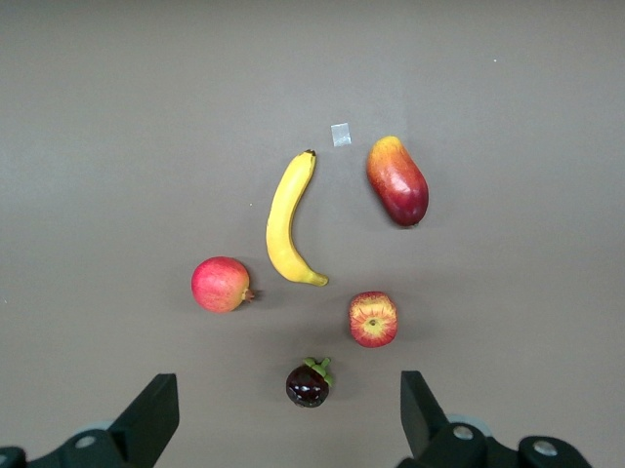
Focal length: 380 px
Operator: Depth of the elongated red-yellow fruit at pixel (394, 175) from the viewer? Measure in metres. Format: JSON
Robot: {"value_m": 0.478}
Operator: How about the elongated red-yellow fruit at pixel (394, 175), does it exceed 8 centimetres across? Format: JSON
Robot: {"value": false}
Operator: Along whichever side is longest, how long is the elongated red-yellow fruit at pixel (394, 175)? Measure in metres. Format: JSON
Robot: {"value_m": 0.117}
